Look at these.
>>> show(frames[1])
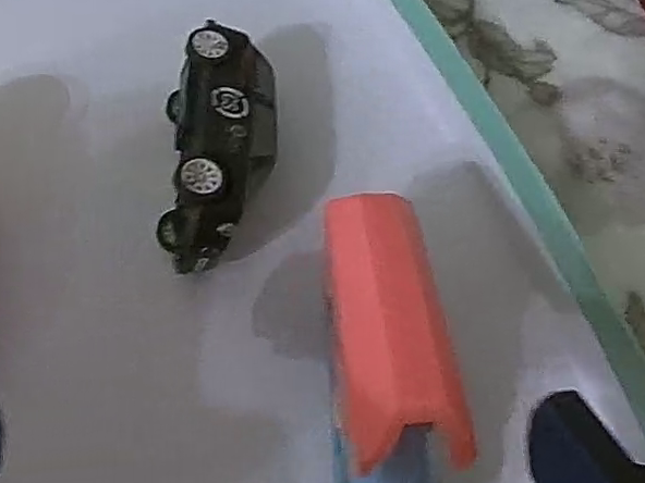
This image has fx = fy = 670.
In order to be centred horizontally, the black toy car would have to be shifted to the right.
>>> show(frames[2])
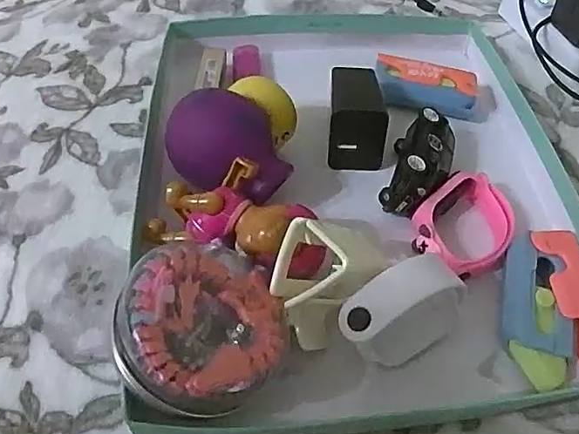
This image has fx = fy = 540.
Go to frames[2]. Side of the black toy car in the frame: right.
